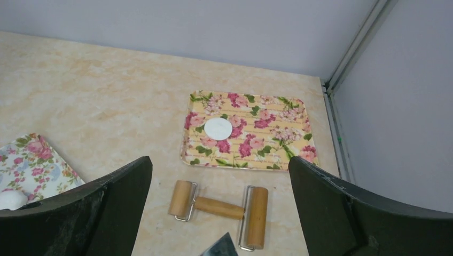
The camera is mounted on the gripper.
- If the white dough at (x=13, y=198) were moved halfway toward the wooden roller at (x=258, y=205), would it then be left of the wooden roller at (x=258, y=205) in the camera's view?
a: no b: yes
- b
- To crop this photo so the white dough at (x=13, y=198) stays in but the wooden roller at (x=258, y=205) is cut off, which side should I trim from, left or right?
a: left b: right
- b
